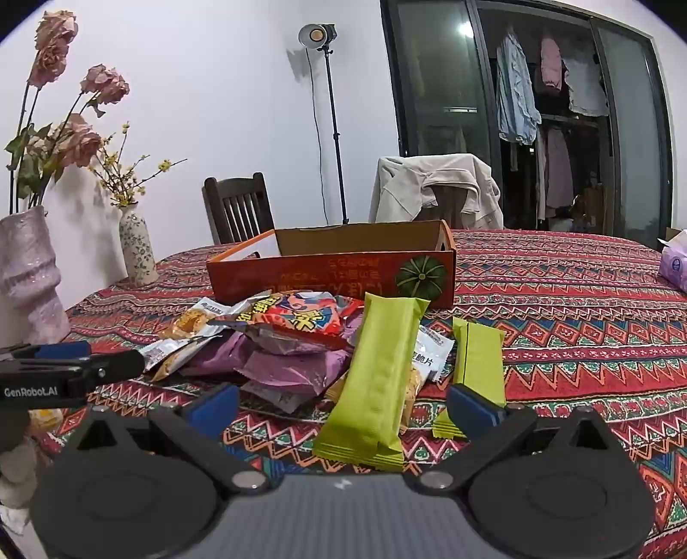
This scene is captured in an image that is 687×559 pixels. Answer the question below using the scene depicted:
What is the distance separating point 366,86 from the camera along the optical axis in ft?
5.587

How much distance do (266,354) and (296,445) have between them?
0.075 metres

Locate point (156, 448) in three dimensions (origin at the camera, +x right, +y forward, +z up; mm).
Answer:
(-54, 74, -39)

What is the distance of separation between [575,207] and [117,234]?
4.230 metres

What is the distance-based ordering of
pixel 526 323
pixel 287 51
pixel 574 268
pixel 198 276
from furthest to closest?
1. pixel 287 51
2. pixel 198 276
3. pixel 574 268
4. pixel 526 323

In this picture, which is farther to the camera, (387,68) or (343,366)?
(387,68)

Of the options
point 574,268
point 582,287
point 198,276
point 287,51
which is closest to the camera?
point 582,287

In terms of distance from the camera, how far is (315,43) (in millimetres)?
1454

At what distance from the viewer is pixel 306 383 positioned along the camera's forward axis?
0.209 metres

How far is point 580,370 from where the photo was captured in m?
0.219

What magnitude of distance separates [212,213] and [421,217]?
0.854 meters

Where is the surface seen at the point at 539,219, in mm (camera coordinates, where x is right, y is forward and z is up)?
(2043, 2804, 952)

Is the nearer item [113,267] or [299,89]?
[113,267]

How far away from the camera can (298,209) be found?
1717mm

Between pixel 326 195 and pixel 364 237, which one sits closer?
pixel 364 237

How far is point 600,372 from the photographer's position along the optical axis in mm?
210

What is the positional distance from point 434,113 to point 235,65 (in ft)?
4.532

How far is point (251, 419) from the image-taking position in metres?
0.221

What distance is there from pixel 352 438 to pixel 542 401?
14.7cm

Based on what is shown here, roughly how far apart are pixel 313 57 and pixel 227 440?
2.220 meters

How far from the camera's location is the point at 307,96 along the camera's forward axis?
1704 mm

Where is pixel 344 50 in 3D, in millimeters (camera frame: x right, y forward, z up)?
(0, 1589, 1702)

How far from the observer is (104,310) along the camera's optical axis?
1.695 ft
